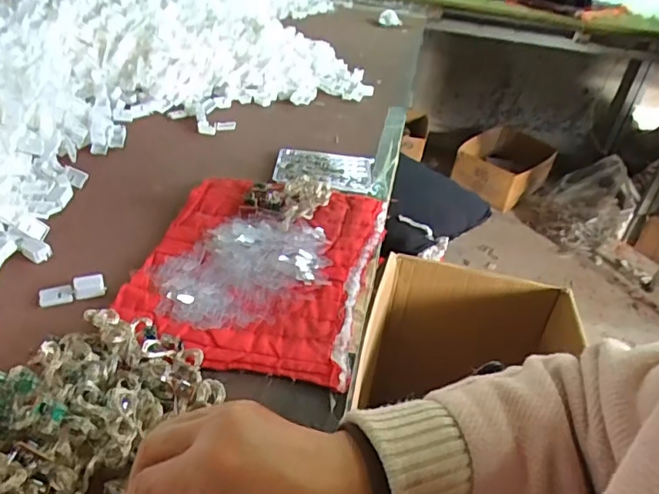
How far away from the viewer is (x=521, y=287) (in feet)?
3.099

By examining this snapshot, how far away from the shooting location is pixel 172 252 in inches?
21.52

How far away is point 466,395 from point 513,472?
0.159ft

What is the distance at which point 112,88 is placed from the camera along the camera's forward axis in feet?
2.824

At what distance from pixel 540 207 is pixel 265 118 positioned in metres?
1.563

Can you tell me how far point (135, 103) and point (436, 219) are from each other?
0.595m

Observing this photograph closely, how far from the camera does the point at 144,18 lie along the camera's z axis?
3.080 ft

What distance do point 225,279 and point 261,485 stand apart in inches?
10.85

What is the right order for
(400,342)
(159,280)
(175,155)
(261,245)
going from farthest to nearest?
(400,342) → (175,155) → (261,245) → (159,280)

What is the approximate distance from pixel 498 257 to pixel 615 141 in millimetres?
951

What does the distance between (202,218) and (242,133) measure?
28.9 centimetres

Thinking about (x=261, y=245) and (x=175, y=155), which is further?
(x=175, y=155)

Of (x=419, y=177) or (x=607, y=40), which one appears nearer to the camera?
(x=419, y=177)

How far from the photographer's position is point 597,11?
1733 millimetres

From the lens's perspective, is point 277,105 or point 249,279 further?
point 277,105

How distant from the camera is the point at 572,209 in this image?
2.022 m

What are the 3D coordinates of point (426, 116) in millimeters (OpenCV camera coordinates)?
(449, -606, 2482)

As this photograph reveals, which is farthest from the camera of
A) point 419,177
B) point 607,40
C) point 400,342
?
point 607,40

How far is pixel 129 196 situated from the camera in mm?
648

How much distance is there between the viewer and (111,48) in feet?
2.900

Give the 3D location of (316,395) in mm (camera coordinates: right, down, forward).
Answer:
(-10, 118, 426)

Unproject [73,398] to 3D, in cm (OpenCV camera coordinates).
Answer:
(-16.9, 10.1, 35.4)

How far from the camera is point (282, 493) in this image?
0.268 m
